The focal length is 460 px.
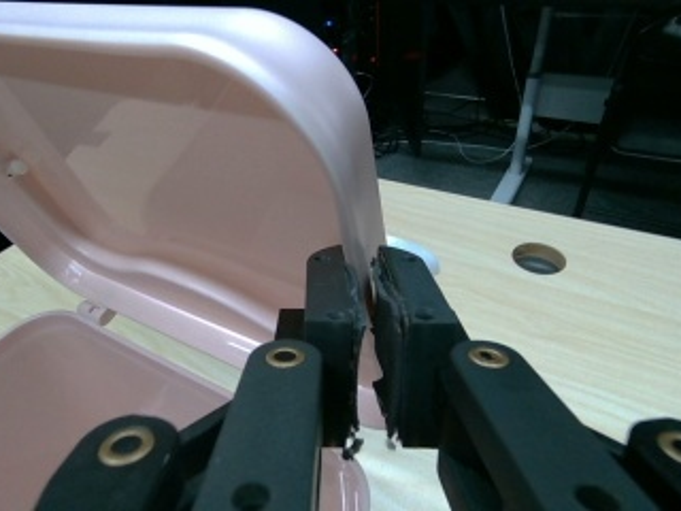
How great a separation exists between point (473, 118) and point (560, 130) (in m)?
0.430

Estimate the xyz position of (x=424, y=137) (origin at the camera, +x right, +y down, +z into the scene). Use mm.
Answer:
(377, -533, 2104)

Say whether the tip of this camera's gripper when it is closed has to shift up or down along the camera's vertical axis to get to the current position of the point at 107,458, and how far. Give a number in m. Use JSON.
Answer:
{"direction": "down", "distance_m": 0.017}

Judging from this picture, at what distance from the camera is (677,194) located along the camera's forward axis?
1655 millimetres

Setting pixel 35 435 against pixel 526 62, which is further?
pixel 526 62

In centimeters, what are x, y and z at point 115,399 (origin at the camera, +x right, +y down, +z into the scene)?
(-14.5, 9.3, 29.2)

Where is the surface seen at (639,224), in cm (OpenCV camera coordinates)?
(96.9, -10.0, 153.5)

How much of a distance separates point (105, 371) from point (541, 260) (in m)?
0.408

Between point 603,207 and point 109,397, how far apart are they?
171.3 centimetres

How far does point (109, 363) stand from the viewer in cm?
26.5

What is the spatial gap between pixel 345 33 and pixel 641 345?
5.819 feet

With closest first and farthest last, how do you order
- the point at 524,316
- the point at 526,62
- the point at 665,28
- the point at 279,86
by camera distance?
the point at 279,86, the point at 524,316, the point at 665,28, the point at 526,62

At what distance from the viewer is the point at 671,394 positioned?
0.340 meters

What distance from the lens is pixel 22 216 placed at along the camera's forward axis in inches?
8.15

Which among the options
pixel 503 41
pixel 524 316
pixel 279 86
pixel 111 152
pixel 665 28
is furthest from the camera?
pixel 503 41

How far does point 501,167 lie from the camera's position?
1.864 metres

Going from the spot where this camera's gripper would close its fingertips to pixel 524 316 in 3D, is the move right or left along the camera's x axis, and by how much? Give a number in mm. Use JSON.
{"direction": "right", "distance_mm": 154}

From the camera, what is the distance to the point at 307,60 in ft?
0.278

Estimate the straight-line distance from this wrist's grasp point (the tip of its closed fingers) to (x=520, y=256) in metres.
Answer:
0.414

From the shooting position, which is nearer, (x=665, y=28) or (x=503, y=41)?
(x=665, y=28)

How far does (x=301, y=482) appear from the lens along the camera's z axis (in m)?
0.047

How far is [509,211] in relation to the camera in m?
0.531

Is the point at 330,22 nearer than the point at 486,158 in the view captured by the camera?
Yes

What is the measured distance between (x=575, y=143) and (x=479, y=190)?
0.559m

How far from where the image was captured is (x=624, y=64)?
106.9cm

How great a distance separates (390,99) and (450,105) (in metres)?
0.380

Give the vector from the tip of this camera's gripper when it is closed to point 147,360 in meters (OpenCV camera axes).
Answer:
(-0.104, 0.048, 0.123)
